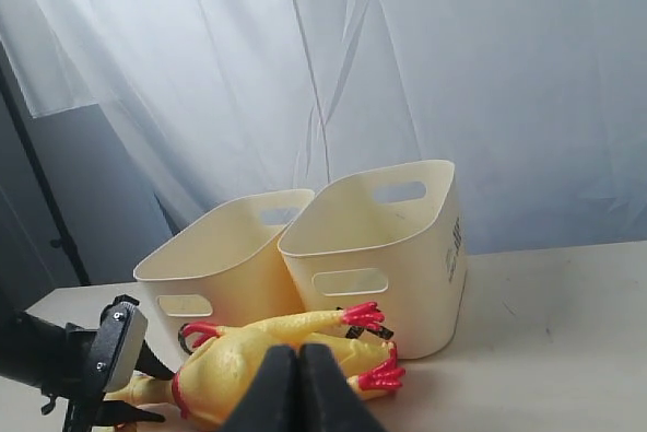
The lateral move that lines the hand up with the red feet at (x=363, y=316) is 6 cm right.
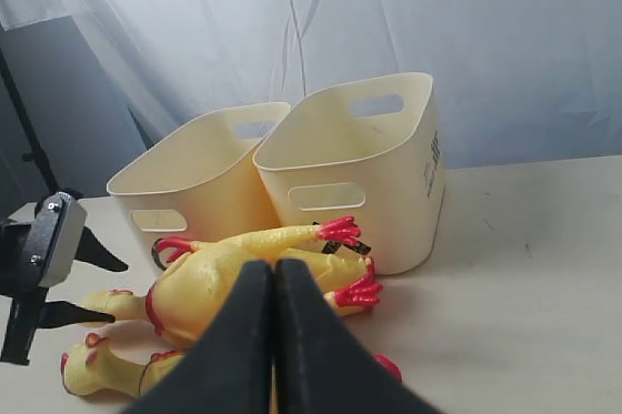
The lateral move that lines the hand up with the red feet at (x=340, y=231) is 6 cm right.
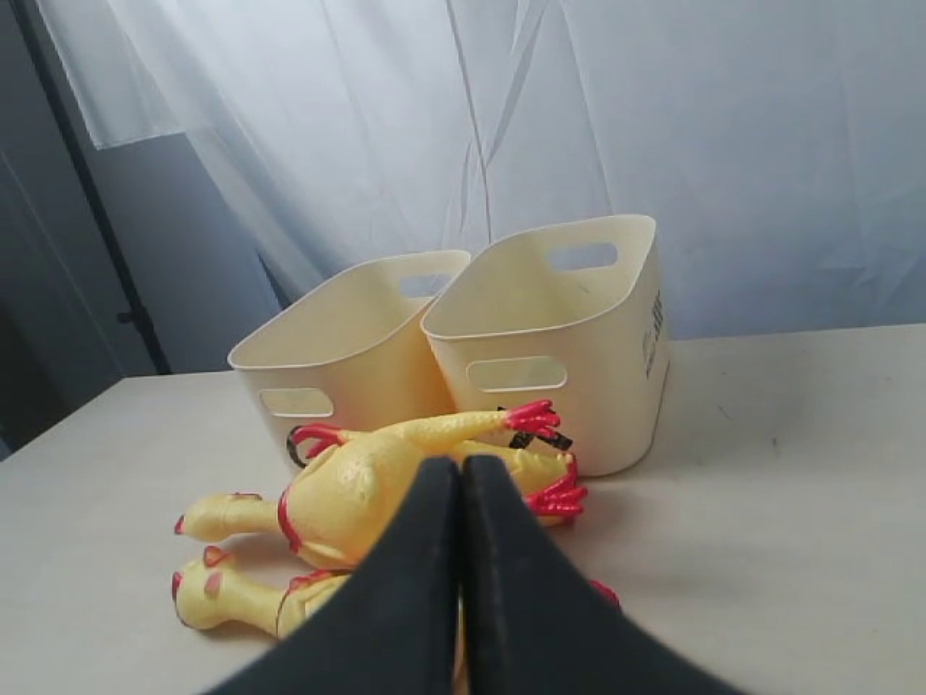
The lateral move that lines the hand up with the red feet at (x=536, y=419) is 5 cm right.
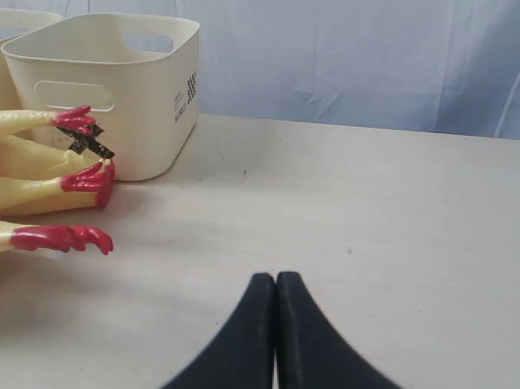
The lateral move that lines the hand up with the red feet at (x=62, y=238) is 14 cm left.
